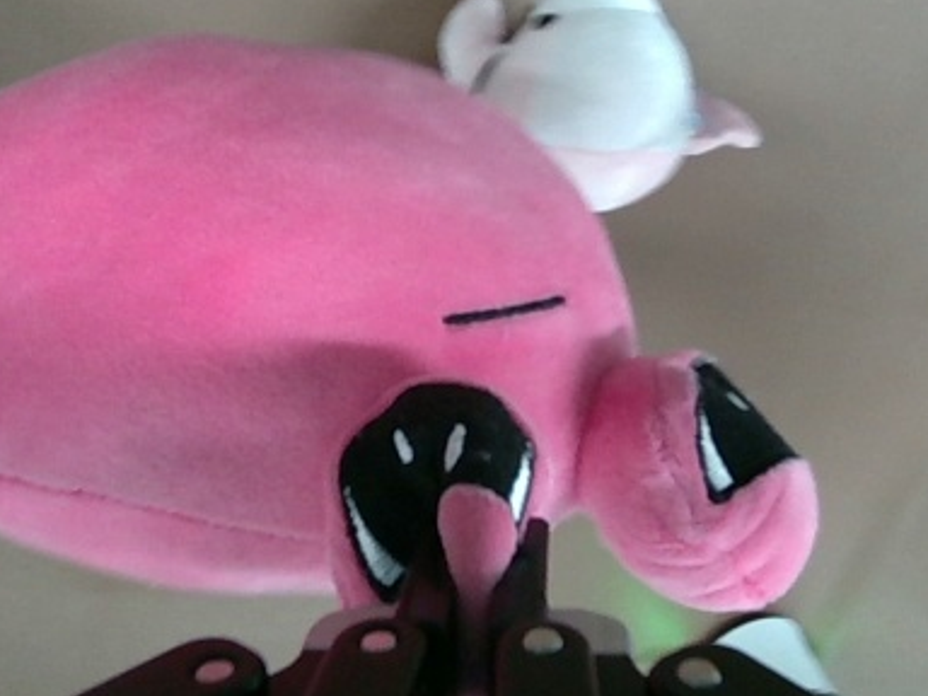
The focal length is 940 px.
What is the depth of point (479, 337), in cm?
18.8
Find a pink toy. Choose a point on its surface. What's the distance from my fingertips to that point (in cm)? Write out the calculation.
Where the fingertips would meet: at (482, 606), depth: about 16.4 cm
Pink toy: at (230, 315), depth: about 17.5 cm
Forward = object depth - fingertip depth = 17.5 - 16.4 = 1.1 cm
Right of the fingertips: about -4.8 cm
Down from the fingertips: about -5.0 cm
Distance = sqrt(forward^2 + right^2 + down^2) = sqrt(1.1^2 + (-4.8)^2 + (-5.0)^2) = 7.0 cm
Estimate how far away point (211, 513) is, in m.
0.17
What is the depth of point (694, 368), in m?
0.20
